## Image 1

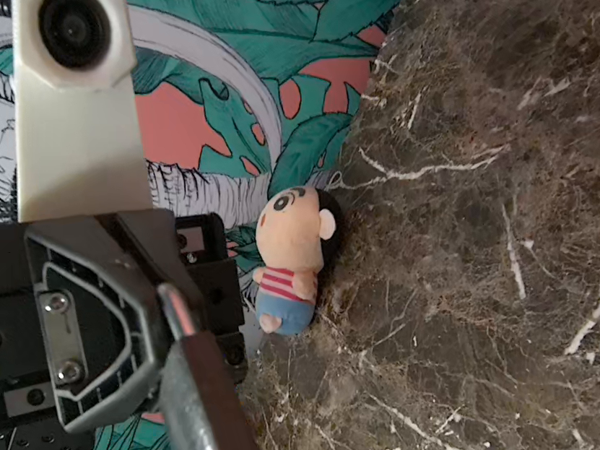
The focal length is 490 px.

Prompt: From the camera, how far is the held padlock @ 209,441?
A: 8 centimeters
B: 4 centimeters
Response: A

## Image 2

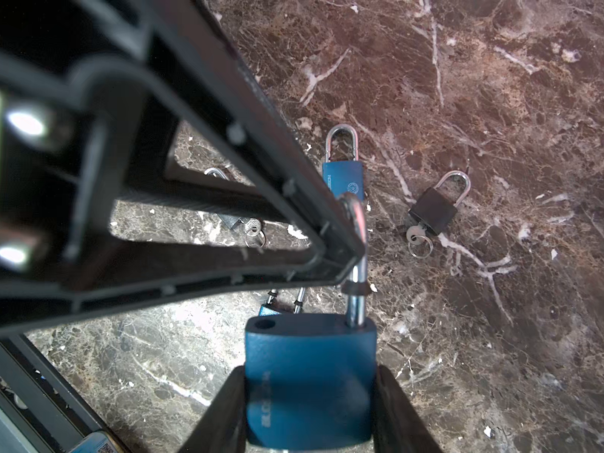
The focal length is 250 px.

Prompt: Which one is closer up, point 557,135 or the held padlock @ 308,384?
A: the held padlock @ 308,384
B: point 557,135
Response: A

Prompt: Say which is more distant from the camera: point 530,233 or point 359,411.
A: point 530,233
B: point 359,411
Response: A

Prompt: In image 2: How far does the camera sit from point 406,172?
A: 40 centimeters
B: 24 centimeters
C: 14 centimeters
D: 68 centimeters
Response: B

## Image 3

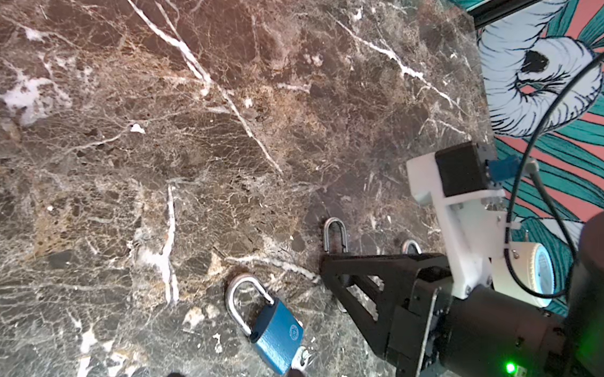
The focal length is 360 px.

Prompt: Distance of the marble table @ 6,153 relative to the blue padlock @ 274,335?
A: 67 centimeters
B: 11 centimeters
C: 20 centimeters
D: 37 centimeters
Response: C

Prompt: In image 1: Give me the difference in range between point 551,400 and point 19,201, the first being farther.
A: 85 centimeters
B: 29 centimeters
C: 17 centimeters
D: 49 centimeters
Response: C

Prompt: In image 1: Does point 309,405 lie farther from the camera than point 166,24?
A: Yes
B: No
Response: B

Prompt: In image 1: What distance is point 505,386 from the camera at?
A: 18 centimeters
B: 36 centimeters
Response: B

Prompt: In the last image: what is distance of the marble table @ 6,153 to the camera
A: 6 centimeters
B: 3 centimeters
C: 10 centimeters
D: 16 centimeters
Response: D

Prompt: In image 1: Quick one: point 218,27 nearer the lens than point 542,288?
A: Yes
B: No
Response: B

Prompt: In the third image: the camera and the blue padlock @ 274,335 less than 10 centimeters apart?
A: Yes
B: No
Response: B

